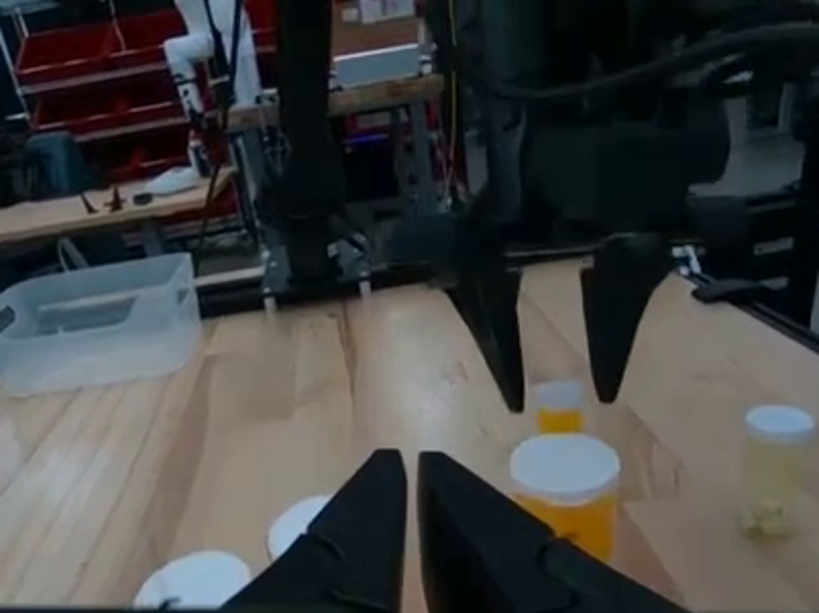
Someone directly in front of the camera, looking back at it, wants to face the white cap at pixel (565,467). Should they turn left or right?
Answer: Left.
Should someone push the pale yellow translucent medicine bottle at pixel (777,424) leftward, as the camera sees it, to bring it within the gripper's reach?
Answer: Yes.
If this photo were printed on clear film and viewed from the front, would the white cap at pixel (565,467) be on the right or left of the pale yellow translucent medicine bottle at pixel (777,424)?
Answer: Left.
